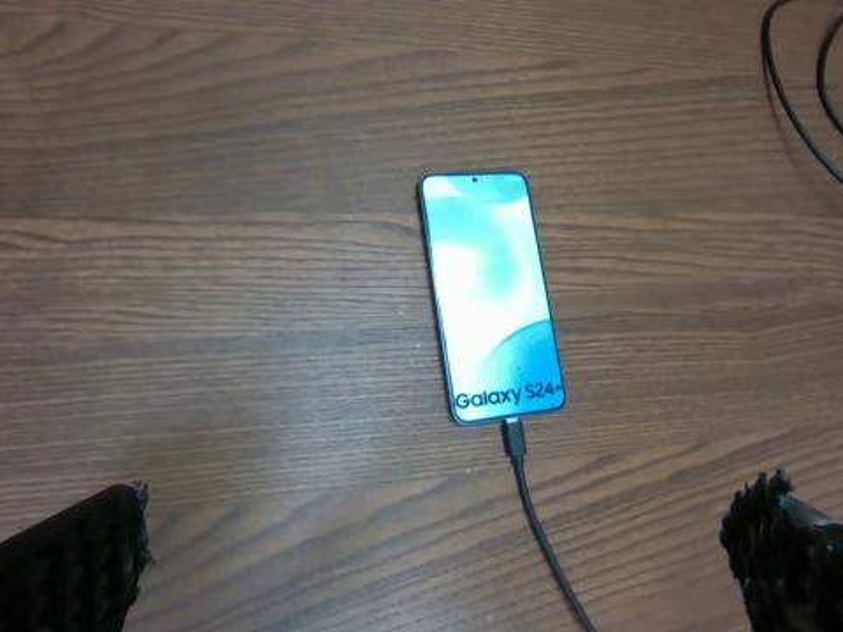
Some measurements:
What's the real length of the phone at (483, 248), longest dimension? 15.7 cm, roughly.
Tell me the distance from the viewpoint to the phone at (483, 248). That's 36.4 cm.
